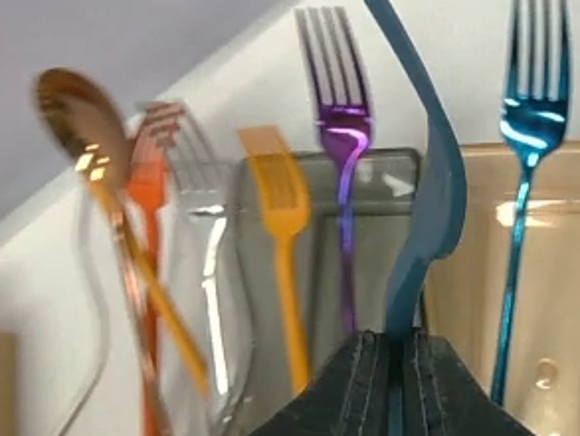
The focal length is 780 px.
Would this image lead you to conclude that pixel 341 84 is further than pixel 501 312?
No

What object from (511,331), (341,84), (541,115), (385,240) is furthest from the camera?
(385,240)

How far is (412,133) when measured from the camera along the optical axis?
0.371m

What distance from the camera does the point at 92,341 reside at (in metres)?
0.427

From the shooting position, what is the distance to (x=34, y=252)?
0.459 metres

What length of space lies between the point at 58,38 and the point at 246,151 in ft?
0.419

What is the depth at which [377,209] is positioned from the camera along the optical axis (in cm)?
36.6

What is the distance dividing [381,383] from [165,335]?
0.261 meters

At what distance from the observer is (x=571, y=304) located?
317mm

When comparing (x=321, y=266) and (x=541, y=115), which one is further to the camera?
(x=321, y=266)

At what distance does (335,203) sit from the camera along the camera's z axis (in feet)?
1.061

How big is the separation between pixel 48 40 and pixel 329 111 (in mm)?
160

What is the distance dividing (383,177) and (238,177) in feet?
0.207

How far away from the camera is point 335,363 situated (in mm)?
120

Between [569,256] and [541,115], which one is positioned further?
[569,256]

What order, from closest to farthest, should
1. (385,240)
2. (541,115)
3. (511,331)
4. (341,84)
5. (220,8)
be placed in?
(541,115) < (341,84) < (511,331) < (385,240) < (220,8)

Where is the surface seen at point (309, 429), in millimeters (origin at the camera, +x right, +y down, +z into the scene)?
(3, 25, 93)

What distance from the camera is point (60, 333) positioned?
1.435 feet

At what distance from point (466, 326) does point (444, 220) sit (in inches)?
8.51

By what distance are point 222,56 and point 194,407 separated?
18.9 cm

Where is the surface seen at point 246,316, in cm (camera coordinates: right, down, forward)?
(-1.7, 4.2, 33.4)

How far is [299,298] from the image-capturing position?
329 millimetres

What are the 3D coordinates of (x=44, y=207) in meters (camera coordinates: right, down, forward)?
(-0.137, -0.006, 0.465)
